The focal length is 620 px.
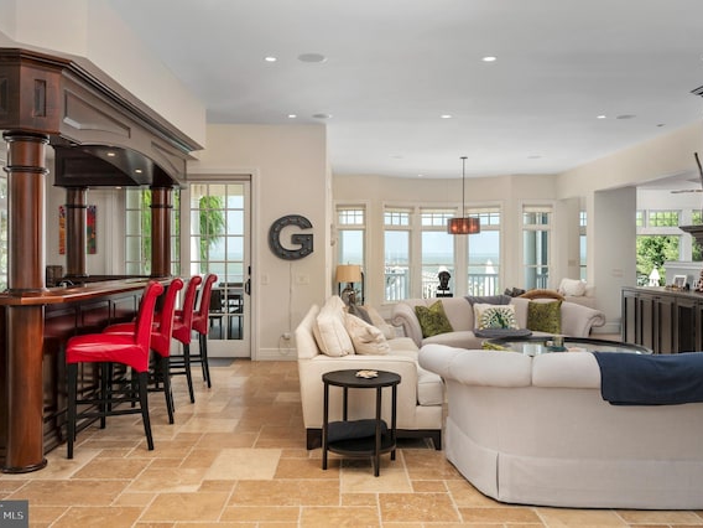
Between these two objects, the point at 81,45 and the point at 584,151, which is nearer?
the point at 81,45

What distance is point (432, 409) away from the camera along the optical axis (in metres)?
4.02

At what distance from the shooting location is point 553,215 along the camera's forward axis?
11437 mm

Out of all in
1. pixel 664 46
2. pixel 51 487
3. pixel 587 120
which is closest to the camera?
pixel 51 487

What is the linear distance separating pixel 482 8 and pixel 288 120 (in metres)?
3.59

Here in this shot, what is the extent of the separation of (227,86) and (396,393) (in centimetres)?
339

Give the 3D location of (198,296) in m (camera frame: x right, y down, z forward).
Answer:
(-1.95, 0.42, 7.82)

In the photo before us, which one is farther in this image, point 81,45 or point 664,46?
point 664,46

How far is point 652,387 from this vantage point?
117 inches

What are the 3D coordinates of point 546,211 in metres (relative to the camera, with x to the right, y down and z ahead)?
(3.64, -0.98, 11.57)

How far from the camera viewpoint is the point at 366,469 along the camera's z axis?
143 inches

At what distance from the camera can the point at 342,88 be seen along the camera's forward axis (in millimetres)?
5785

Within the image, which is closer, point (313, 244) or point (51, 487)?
point (51, 487)

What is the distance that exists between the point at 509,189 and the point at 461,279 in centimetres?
195

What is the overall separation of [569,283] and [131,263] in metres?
6.74

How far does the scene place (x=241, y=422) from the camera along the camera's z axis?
4714mm

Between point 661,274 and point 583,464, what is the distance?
404 inches

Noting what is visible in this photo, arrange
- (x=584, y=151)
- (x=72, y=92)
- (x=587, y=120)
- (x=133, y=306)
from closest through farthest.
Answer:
(x=72, y=92) < (x=133, y=306) < (x=587, y=120) < (x=584, y=151)

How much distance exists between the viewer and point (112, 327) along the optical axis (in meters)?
4.69

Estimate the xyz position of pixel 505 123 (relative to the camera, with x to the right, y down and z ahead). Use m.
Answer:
(1.81, -1.65, 7.28)

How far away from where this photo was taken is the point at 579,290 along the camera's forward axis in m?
9.79

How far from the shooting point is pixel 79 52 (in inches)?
143

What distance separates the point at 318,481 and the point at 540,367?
1.38m
